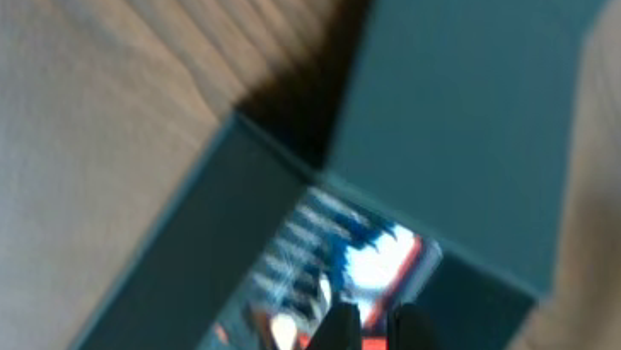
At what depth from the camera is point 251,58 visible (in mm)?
251

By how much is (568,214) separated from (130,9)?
385 millimetres

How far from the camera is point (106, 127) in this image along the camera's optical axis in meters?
0.234

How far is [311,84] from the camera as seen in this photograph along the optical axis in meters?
0.272

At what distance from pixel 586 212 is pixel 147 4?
0.407m

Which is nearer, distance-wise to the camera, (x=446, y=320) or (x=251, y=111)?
(x=251, y=111)

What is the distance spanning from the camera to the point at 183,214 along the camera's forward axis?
25.4 cm

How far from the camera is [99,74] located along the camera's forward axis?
223 millimetres

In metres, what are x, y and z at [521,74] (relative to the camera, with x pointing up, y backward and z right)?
(0.057, -0.302, 0.121)

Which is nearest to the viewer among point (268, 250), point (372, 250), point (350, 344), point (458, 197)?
point (350, 344)

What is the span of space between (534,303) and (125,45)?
0.854 ft

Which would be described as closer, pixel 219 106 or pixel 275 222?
pixel 275 222

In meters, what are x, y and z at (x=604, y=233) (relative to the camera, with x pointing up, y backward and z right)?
(-0.056, -0.502, 0.281)

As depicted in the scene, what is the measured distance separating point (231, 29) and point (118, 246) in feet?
0.355

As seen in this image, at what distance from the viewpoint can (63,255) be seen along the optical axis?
0.250 metres

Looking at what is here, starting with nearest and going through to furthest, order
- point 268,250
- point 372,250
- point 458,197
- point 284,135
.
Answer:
point 268,250 → point 458,197 → point 284,135 → point 372,250

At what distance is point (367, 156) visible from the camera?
21.1 cm

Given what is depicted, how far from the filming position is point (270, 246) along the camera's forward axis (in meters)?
0.203

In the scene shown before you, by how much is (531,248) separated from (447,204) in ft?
0.289

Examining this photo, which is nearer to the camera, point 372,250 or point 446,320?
point 372,250

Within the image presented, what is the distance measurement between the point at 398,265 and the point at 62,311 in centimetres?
17.1

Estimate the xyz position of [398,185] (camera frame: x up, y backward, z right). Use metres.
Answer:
(-0.004, -0.224, 0.036)

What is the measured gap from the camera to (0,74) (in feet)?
0.682
